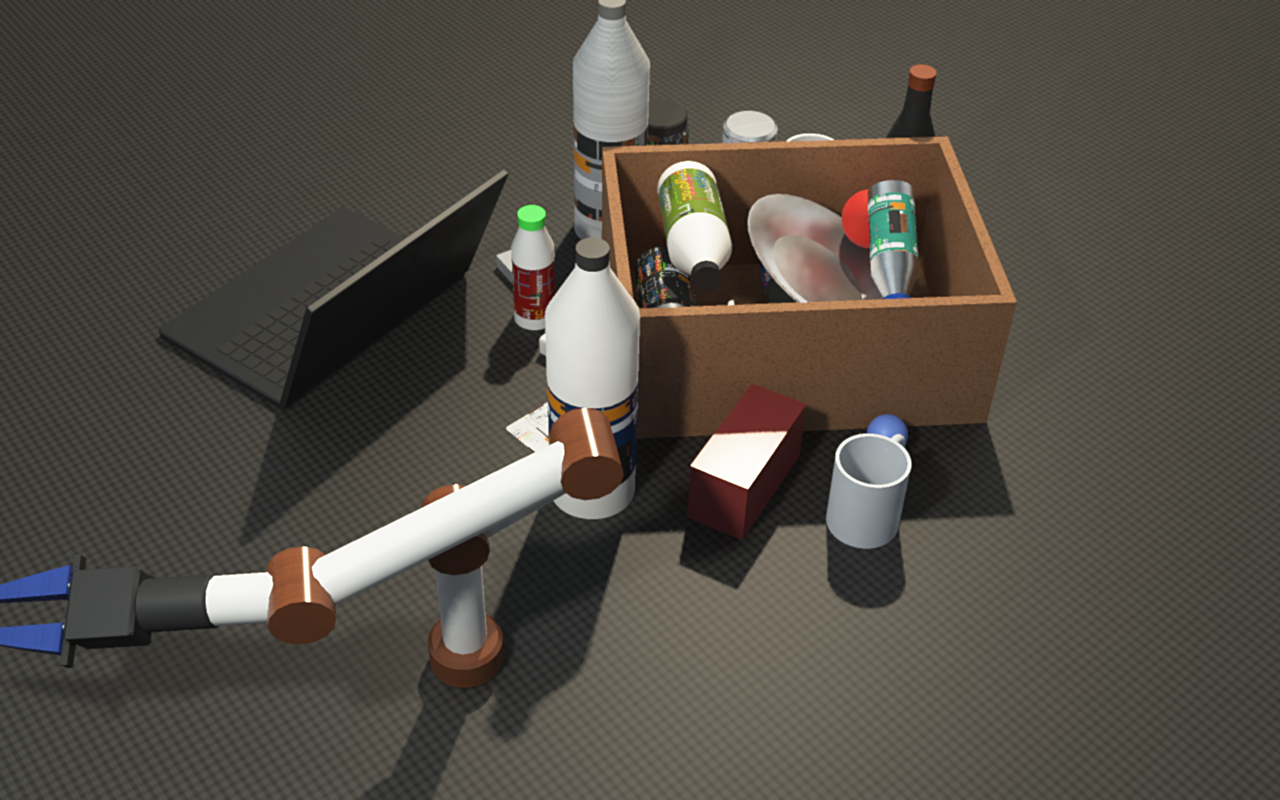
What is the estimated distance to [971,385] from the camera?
5.282 feet

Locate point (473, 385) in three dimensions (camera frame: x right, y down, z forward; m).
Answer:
(-0.184, -0.016, 1.676)

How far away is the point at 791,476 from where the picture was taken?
5.201 ft

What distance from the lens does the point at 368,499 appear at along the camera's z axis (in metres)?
1.548

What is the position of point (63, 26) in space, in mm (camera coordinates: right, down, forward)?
(-844, -547, 2218)

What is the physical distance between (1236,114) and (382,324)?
1.237 m

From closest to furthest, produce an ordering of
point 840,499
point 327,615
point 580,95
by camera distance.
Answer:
point 327,615, point 840,499, point 580,95

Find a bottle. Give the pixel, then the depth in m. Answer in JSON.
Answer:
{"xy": [595, 364], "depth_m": 1.391}

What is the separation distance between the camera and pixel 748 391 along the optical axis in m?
1.568

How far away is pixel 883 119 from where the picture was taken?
82.12 inches

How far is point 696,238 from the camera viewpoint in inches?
61.92

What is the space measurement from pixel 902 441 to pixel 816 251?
28.6cm

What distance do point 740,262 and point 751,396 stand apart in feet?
1.046

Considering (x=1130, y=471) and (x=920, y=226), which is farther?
(x=920, y=226)

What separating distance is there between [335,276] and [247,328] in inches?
5.07

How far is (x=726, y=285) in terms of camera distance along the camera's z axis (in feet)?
5.936

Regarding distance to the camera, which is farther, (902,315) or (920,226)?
(920,226)

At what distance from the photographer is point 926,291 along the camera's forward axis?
1809 mm
